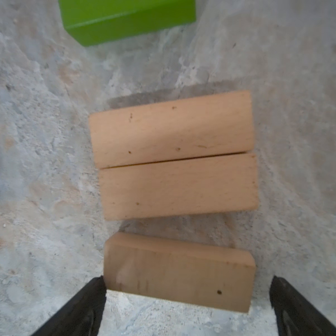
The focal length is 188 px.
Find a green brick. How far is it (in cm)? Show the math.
Location: (127, 20)
Edge pixels: (62, 23), (188, 23)
Size in pixels = 188 − 62 = 126 px
Physical size ≈ 5.7 cm
Distance = focal length × physical size ÷ size in pixels = 188 × 5.7 ÷ 126 = 8.5 cm
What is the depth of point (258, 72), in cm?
9.3
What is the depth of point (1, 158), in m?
0.110
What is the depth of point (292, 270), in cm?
10.3
